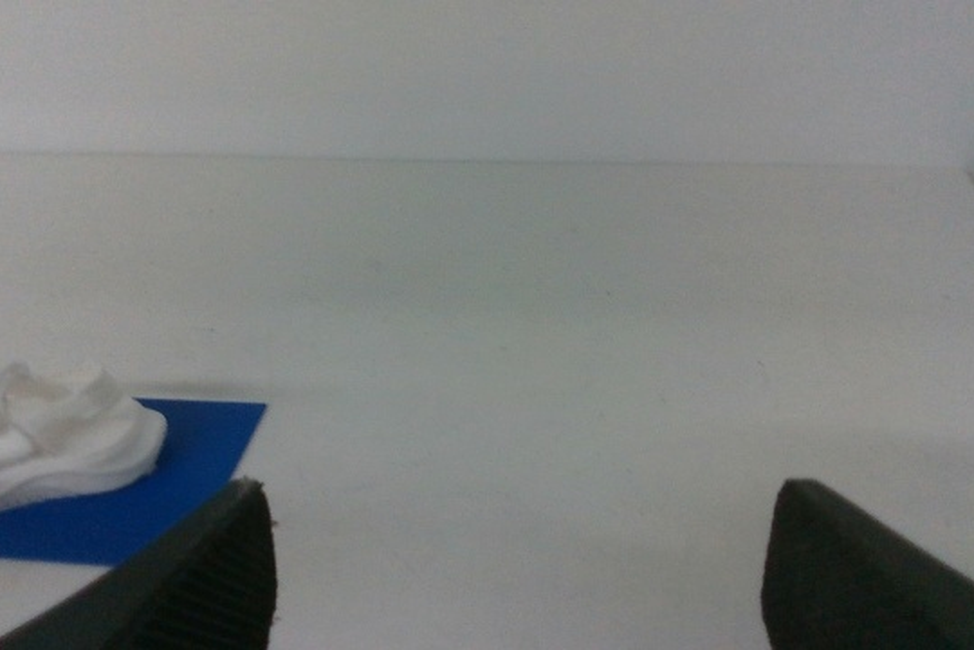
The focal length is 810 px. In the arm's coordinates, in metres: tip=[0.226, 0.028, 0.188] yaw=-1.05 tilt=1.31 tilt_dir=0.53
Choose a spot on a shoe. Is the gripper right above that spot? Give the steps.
Shoe: pixel (36, 439)
Where the gripper would land: below the image
Gap right in the image ≈ -0.203 m
Gap up in the image ≈ 0.181 m
Image right, in the arm's axes = (cos(yaw), sin(yaw)) = (cos(-1.05), sin(-1.05)) = (0.498, -0.867)
Image up, in the arm's axes = (-sin(yaw), cos(yaw)) = (0.867, 0.498)
Move = gap right * image right + gap up * image up = -0.203 * (0.498, -0.867) + 0.181 * (0.867, 0.498) = (0.056, 0.266) m
Goal = tip + move = (0.226, 0.028) + (0.056, 0.266) = (0.282, 0.294) m
Distance to move = sqrt(0.056^2 + 0.266^2) = 0.272 m
Lined up (within 0.02 m)? 0.272 >= 0.02, so no
